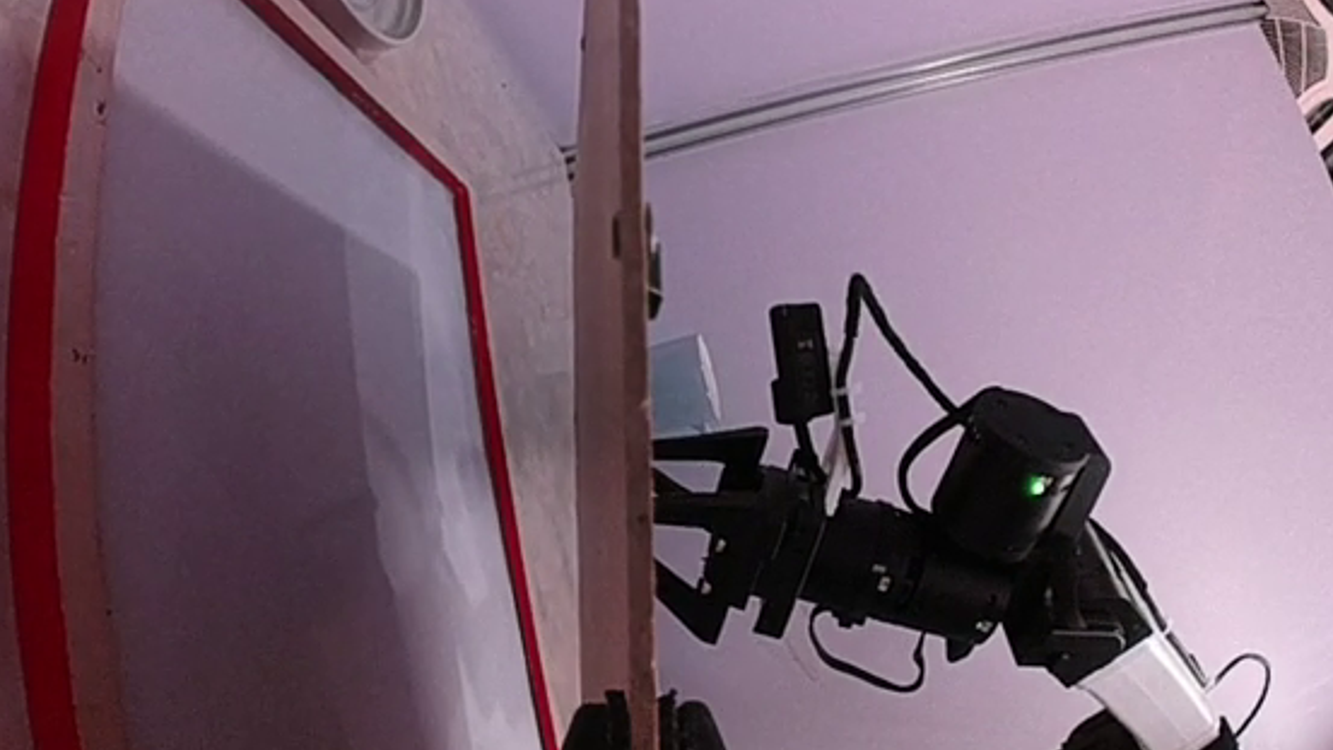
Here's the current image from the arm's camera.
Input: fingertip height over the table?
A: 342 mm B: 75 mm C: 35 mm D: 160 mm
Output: D
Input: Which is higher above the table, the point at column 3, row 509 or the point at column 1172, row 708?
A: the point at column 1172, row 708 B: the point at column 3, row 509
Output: A
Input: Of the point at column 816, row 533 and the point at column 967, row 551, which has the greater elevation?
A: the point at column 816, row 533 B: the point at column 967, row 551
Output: B
